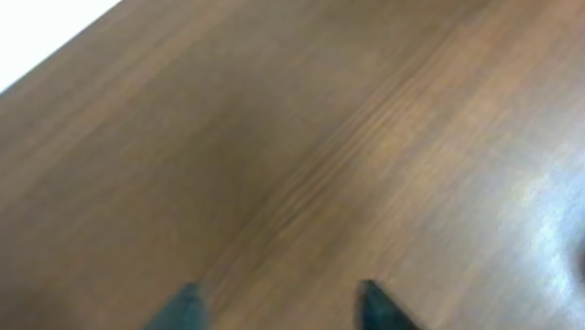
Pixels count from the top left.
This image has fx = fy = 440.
### How far away does pixel column 194, row 216 sit from the point where this was shot?
around 482 mm

### Could you estimate how far pixel column 569, row 84 is from the camera?
around 533 mm

### Give an estimate of the distance between pixel column 420, row 139 and pixel column 569, row 132.
around 172 mm

